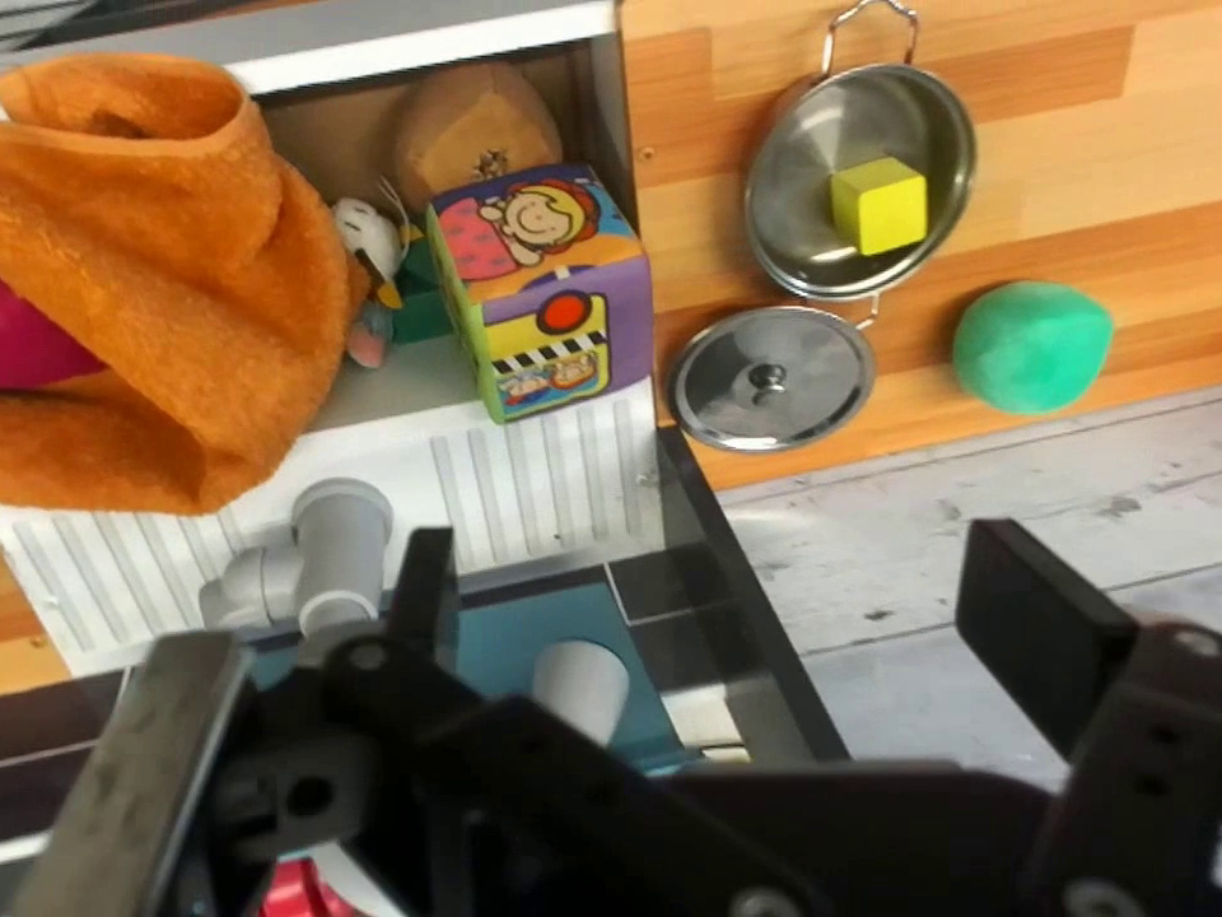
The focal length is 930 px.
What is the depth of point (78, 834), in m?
0.081
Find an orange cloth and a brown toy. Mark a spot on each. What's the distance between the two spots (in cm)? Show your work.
Orange cloth: at (119, 255), depth ≈ 37.8 cm
Brown toy: at (474, 135), depth ≈ 41.8 cm
Difference in the image plane ≈ 15.3 cm
Depth difference = 41.8 − 37.8 = 4.0 cm
Straight-line distance = √(difference in the image plane² + depth difference²) = √(15.3² + 4.0²) = 15.8 cm
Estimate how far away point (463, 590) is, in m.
0.503
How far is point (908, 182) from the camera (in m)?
0.385
